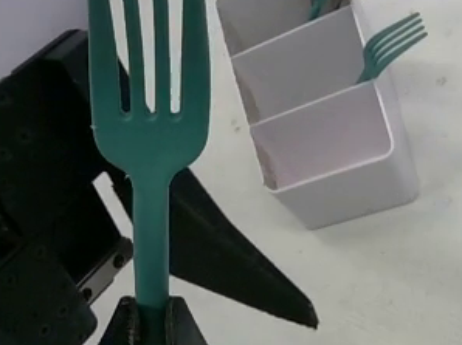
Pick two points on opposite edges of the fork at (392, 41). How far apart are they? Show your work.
Actual span: about 4.2 cm
Opposite edges: (365, 65), (420, 18)
Span in the image = sqrt((420 - 365)^2 + (65 - 18)^2) = 72 px
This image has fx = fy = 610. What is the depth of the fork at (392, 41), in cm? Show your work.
Distance from the camera = focal length * actual span / span in the image = 610 * 4.2 / 72 = 35.6 cm
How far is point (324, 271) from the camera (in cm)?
46.7
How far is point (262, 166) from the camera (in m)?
0.449
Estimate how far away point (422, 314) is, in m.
0.413
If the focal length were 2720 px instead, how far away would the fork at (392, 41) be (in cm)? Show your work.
Distance from the camera = focal length * actual span / span in the image = 2720 * 4.2 / 72 = 158.7 cm
